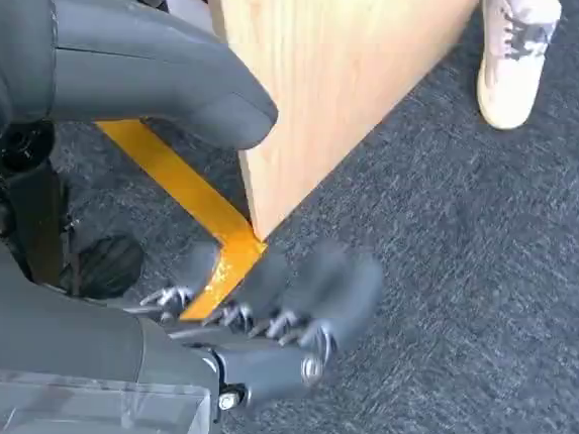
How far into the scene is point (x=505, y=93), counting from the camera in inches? 31.8in
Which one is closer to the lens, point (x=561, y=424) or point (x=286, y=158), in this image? Point (x=286, y=158)
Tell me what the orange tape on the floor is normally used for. Floor tape like this is normally used to mark out areas or positions.
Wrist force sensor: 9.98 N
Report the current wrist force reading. 9.98 N
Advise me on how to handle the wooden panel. Grip it firmly by its edges and keep it steady so its corner doesn't hit anything.
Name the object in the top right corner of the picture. A white shoe
